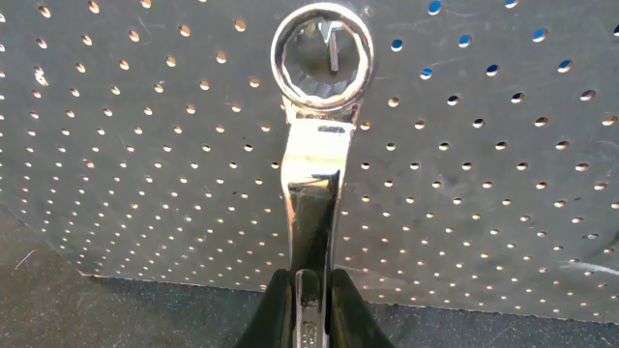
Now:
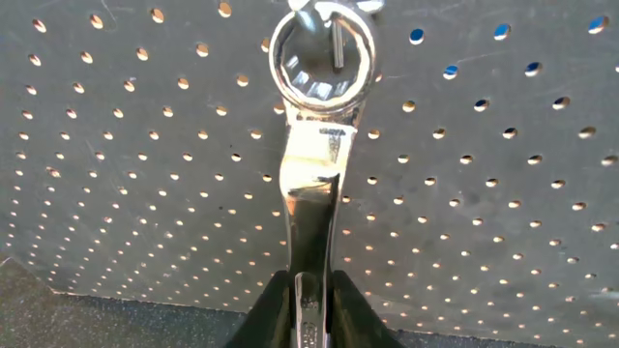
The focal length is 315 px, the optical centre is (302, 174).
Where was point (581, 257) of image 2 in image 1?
[549, 231]
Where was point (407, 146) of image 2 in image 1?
[394, 135]
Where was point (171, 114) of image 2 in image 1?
[193, 111]
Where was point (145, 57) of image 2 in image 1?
[173, 64]
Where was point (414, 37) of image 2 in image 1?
[395, 45]
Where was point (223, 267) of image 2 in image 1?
[236, 248]
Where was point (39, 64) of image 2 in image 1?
[83, 71]
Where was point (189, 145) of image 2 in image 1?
[207, 138]
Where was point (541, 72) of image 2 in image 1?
[499, 72]
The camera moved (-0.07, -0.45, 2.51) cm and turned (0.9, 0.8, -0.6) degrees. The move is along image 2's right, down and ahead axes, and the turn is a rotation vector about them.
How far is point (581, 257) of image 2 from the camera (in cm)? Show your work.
Match in image 1: (549, 231)
Lens distortion: small
With the camera's turn undone = (549, 231) rotated by (-0.9, -0.8, 0.6) degrees = (542, 238)
Shift in x = 542 - 581 = -39 px
Pixels from centre = 542 - 302 = 240 px
Depth = (focal length · move right - pixels from centre · move ahead) / shift = (315 · (-0.07) - 240 · 2.51) / (-39) = (-22.05 - 602.4) / (-39) = -624.45 / (-39) = 16.0 cm
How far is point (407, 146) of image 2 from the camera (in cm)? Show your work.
Match in image 1: (394, 135)
Lens distortion: small
With the camera's turn undone = (394, 135) rotated by (-0.9, -0.8, 0.6) degrees = (389, 141)
Shift in x = 389 - 407 = -18 px
Pixels from centre = 389 - 302 = 87 px
Depth = (focal length · move right - pixels from centre · move ahead) / shift = (315 · (-0.07) - 87 · 2.51) / (-18) = (-22.05 - 218.37) / (-18) = -240.42 / (-18) = 13.4 cm
